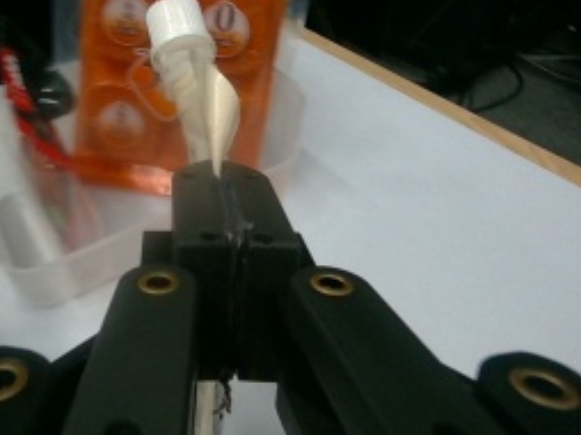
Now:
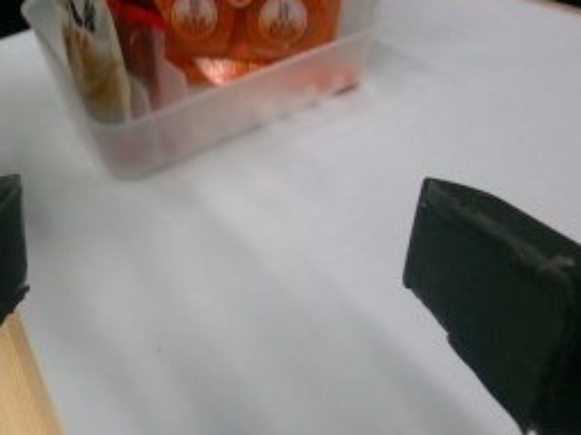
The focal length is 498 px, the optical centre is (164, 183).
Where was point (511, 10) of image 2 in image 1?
[427, 122]
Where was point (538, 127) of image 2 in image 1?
[439, 268]
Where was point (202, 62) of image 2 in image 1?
[129, 168]
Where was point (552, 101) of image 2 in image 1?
[454, 238]
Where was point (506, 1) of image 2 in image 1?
[424, 110]
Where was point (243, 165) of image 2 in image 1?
hidden
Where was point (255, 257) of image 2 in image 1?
hidden
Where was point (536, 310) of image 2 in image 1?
on the gripper
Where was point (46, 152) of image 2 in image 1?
out of view
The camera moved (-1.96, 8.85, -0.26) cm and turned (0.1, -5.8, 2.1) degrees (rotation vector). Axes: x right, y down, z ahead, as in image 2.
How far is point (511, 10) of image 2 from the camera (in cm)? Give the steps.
In image 1: (427, 122)
Lens distortion: small
Corrected for the turn = (427, 122) rotated by (-0.1, 5.8, -2.1) degrees = (493, 108)
Disparity in y = 108 - 10 = 98 px
Pixels from centre = 108 - 183 = -75 px
Depth = (focal length · move down - pixels from centre · move ahead) / disparity = (498 · 8.85 - (-75) · (-0.26)) / 98 = (4407.3 - 19.5) / 98 = 4387.8 / 98 = 44.8 cm
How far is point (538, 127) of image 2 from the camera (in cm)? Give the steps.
In image 1: (439, 268)
Lens distortion: small
Corrected for the turn = (439, 268) rotated by (-0.1, 5.8, -2.1) degrees = (512, 263)
Disparity in y = 263 - 127 = 136 px
Pixels from centre = 263 - 183 = 80 px
Depth = (focal length · move down - pixels from centre · move ahead) / disparity = (498 · 8.85 - 80 · (-0.26)) / 136 = (4407.3 - (-20.8)) / 136 = 4428.1 / 136 = 32.6 cm
